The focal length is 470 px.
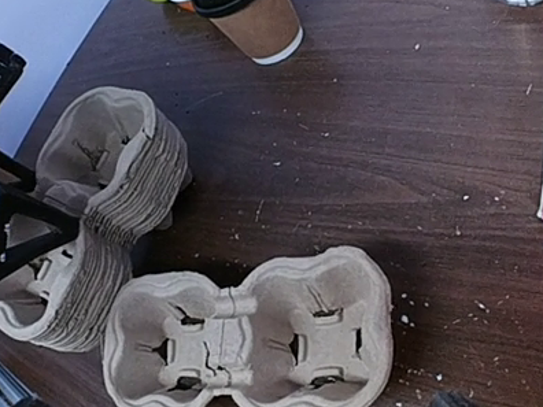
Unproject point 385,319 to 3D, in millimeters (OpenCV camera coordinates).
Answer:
(62, 63, 243)

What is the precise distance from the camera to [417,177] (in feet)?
1.06

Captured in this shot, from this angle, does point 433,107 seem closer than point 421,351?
No

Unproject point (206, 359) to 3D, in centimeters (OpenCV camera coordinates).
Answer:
(-4.1, 10.3, 29.3)

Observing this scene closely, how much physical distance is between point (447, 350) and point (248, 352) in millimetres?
122

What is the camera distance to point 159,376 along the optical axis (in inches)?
13.40

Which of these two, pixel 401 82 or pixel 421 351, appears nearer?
pixel 421 351

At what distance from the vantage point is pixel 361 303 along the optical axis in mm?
281

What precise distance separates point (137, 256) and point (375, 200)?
0.730ft

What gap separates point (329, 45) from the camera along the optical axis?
16.78 inches

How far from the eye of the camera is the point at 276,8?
0.40m

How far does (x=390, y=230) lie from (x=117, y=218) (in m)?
0.20

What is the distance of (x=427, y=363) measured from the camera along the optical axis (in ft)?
0.86

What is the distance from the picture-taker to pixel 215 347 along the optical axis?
0.29 m

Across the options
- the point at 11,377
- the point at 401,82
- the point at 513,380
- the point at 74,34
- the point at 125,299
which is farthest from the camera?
the point at 74,34

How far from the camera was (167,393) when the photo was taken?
0.30m

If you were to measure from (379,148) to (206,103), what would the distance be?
0.20m

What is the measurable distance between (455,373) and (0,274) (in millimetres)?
286

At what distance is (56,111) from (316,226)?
1.616 ft

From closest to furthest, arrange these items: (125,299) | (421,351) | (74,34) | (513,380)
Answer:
(513,380)
(421,351)
(125,299)
(74,34)

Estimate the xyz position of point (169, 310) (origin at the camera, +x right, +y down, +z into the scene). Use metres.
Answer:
(-0.077, 0.082, 0.344)

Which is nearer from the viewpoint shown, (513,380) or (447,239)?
(513,380)

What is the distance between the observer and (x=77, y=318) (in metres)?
0.32
